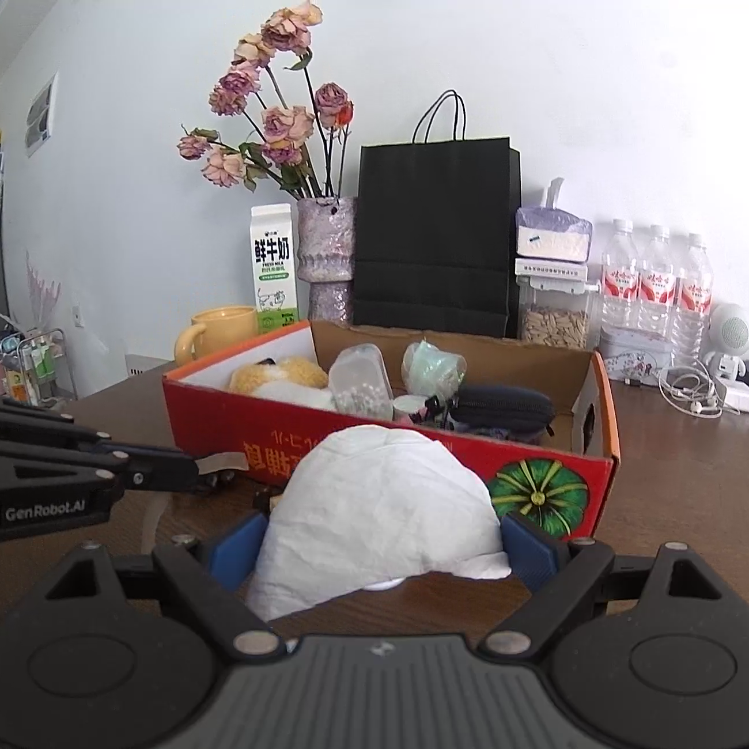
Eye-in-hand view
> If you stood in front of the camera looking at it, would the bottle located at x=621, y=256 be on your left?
yes
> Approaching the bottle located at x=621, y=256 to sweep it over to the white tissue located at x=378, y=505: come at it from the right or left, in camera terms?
right
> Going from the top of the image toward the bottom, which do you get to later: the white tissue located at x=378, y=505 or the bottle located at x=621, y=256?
the white tissue
